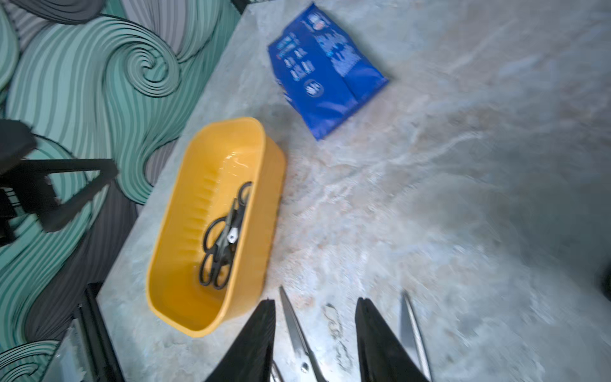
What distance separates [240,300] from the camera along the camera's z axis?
0.232 metres

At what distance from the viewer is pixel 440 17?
0.826ft

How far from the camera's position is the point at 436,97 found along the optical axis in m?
0.231

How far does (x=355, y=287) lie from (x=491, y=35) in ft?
0.917

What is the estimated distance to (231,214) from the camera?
0.312 meters

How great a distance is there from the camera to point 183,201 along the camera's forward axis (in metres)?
0.321

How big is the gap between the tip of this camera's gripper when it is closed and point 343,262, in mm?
144

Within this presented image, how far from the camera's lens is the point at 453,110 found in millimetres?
220

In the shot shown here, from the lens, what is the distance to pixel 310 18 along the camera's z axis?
33.6cm

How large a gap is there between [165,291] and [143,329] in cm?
14.3

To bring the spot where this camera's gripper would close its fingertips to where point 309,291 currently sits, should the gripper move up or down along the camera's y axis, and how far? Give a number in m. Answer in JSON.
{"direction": "down", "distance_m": 0.057}

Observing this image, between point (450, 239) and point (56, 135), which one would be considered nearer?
point (450, 239)

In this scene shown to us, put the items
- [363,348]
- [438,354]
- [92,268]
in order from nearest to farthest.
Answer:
[363,348] → [438,354] → [92,268]

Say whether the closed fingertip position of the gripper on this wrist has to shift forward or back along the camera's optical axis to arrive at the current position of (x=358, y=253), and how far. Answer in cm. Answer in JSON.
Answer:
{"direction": "forward", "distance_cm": 13.2}

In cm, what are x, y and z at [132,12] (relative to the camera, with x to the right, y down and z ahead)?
(-35.6, -32.7, 42.7)

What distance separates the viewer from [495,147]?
0.642 feet

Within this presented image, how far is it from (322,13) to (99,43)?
1.388 feet

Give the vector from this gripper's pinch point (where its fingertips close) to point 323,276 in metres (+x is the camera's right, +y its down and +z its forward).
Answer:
(0.014, 0.040, 0.143)

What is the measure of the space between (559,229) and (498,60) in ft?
0.513

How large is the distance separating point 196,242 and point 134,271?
200mm

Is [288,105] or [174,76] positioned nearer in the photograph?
[288,105]

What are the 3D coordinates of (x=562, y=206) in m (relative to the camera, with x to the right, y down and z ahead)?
(0.196, 0.013, 0.166)

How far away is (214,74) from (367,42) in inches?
13.88

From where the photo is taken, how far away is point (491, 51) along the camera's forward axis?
0.712 ft

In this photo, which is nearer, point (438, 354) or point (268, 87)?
point (438, 354)

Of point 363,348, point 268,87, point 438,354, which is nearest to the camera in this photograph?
point 363,348

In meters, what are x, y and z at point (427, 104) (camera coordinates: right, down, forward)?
(0.127, -0.085, 0.234)
